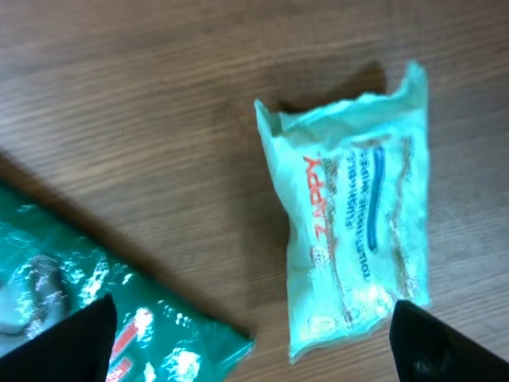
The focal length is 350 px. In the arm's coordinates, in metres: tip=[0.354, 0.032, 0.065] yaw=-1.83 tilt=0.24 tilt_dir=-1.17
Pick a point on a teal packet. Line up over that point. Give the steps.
Teal packet: pixel (347, 149)
Going straight down, the gripper lands at: (223, 216)
Offset right in the picture ≈ 0.045 m
Offset up in the picture ≈ 0.038 m
Picture right, in the arm's axes = (cos(yaw), sin(yaw)) = (cos(-1.83), sin(-1.83)) = (-0.256, -0.967)
Picture up, in the arm's axes = (-sin(yaw), cos(yaw)) = (0.967, -0.256)
Move = offset right * picture right + offset up * picture up = 0.045 * (-0.256, -0.967) + 0.038 * (0.967, -0.256) = (0.025, -0.053) m
Target = tip + move = (0.354, 0.032) + (0.025, -0.053) = (0.379, -0.021) m
Distance to move = sqrt(0.025^2 + (-0.053)^2) = 0.059 m
Lined up to begin with (within 0.02 m)? 0.059 >= 0.02, so no
